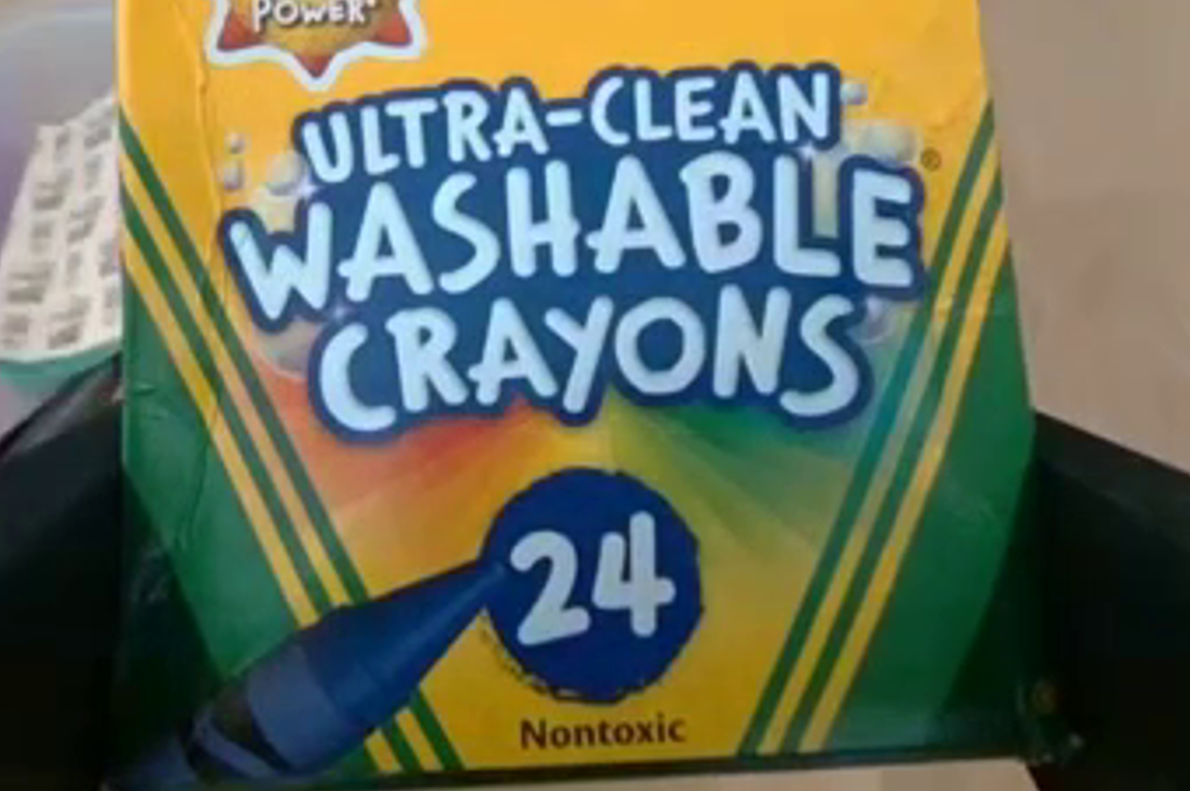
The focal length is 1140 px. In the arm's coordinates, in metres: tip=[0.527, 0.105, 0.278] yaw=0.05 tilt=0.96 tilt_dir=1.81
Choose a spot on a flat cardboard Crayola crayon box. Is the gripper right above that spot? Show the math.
Flat cardboard Crayola crayon box: at (554, 190)
Where the gripper would land: (561, 431)
Offset right in the picture ≈ 0.006 m
Offset up in the picture ≈ 0.008 m
Picture right, in the arm's axes = (cos(yaw), sin(yaw)) = (cos(0.05), sin(0.05)) = (0.999, 0.050)
Picture up, in the arm's axes = (-sin(yaw), cos(yaw)) = (-0.050, 0.999)
Move = offset right * picture right + offset up * picture up = 0.006 * (0.999, 0.050) + 0.008 * (-0.050, 0.999) = (0.006, 0.008) m
New position = tip + move = (0.527, 0.105) + (0.006, 0.008) = (0.533, 0.113) m
Distance to move = sqrt(0.006^2 + 0.008^2) = 0.010 m
Lined up (within 0.02 m)? 0.010 < 0.02, so yes
